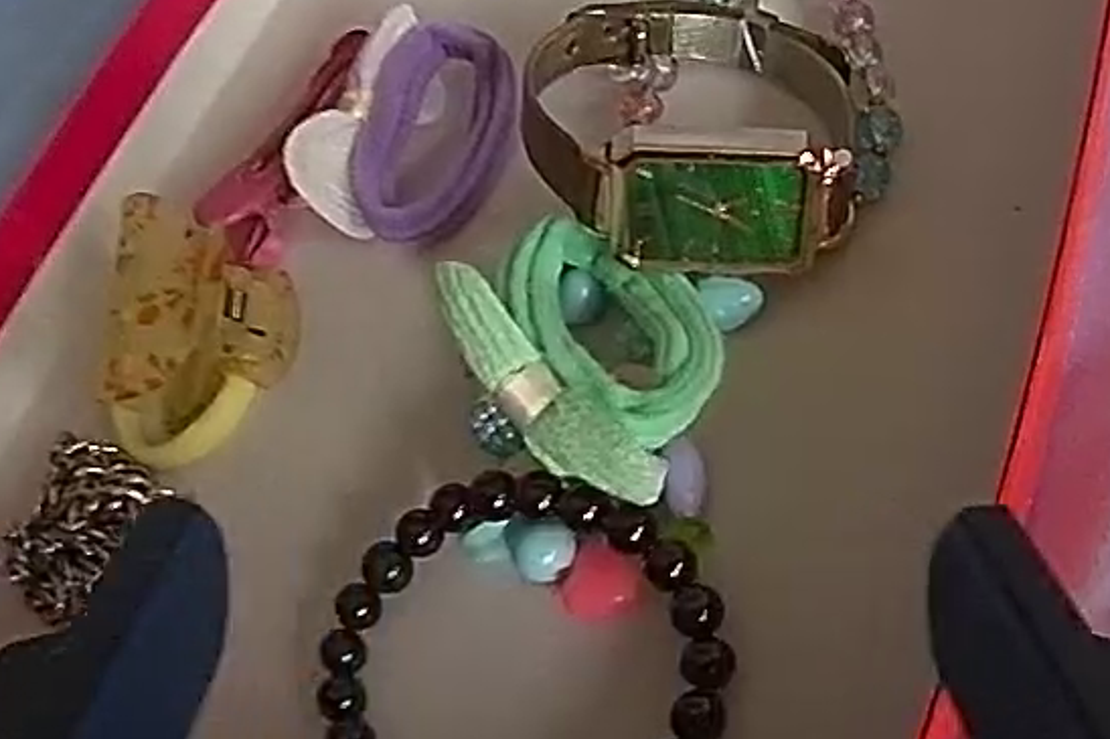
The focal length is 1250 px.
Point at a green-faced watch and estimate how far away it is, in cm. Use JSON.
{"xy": [669, 197], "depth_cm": 18.9}
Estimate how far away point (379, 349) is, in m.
0.23
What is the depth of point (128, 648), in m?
0.09
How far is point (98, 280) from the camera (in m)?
0.27
